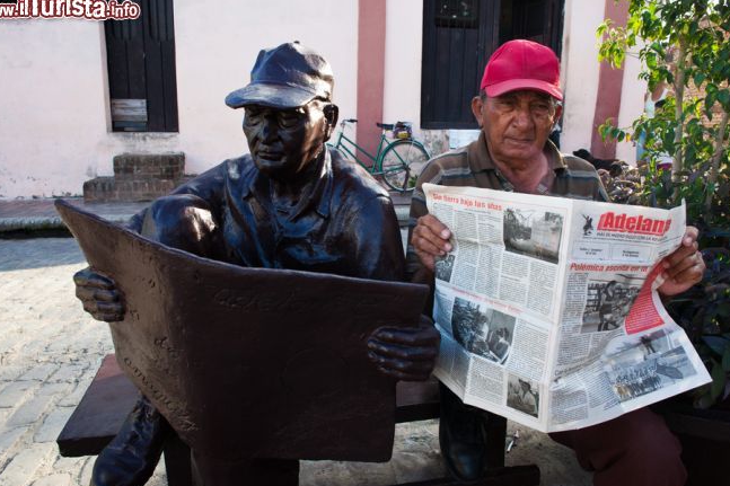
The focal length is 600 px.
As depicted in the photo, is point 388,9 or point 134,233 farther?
point 388,9

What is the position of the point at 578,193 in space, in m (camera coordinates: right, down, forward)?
(0.72, -0.17, 2.03)

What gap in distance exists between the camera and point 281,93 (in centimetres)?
143

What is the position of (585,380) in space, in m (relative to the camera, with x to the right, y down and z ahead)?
(0.52, 0.33, 1.42)

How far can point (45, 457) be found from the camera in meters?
2.38

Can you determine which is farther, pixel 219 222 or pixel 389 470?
pixel 389 470

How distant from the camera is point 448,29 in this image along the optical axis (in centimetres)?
882

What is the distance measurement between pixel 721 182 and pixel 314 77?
162 cm

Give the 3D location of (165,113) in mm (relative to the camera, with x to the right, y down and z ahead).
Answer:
(-2828, -1838, 8581)

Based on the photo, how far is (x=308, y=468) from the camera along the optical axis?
2.37 metres

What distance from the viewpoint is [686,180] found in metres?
2.22

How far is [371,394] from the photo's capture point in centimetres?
134

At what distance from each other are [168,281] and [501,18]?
10927 millimetres

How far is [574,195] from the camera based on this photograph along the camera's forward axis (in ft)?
6.65

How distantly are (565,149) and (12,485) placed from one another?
8.43 metres

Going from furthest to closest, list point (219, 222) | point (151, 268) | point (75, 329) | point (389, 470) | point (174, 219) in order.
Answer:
point (75, 329) > point (389, 470) > point (219, 222) > point (174, 219) > point (151, 268)

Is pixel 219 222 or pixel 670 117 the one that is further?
pixel 670 117

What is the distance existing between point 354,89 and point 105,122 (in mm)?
3392

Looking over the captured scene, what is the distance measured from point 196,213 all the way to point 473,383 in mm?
793

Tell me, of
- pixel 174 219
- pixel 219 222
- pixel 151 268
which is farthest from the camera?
pixel 219 222

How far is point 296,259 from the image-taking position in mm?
1660

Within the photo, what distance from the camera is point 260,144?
149cm

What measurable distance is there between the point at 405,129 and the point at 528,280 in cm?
733
